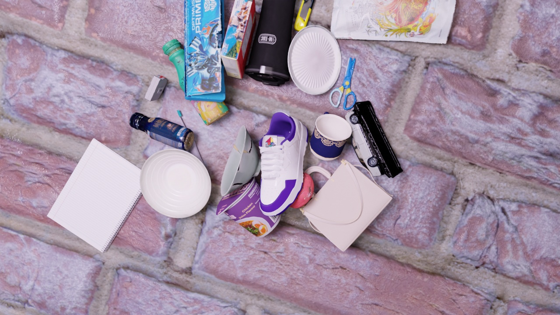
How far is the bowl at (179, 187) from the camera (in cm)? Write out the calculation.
Edges: (139, 183), (211, 183)
True size ~ 17.7 cm
Size in the image = 211 - 139 = 72 px
Focal length ~ 400 px
Depth = focal length * true size / size in the image = 400 * 17.7 / 72 = 98.3 cm
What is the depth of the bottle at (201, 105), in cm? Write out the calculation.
Edges: (168, 41), (223, 116)
True size ~ 22.0 cm
Size in the image = sqrt((223 - 168)**2 + (116 - 41)**2) = 93 px
Depth = focal length * true size / size in the image = 400 * 22.0 / 93 = 94.6 cm
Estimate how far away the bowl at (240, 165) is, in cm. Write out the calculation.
Edges: (247, 130), (221, 195)
True size ~ 16.2 cm
Size in the image = sqrt((247 - 221)**2 + (195 - 130)**2) = 70 px
Depth = focal length * true size / size in the image = 400 * 16.2 / 70 = 92.6 cm
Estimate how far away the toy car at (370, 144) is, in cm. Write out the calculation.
Edges: (355, 102), (391, 177)
True size ~ 19.8 cm
Size in the image = sqrt((391 - 355)**2 + (177 - 102)**2) = 83 px
Depth = focal length * true size / size in the image = 400 * 19.8 / 83 = 95.4 cm
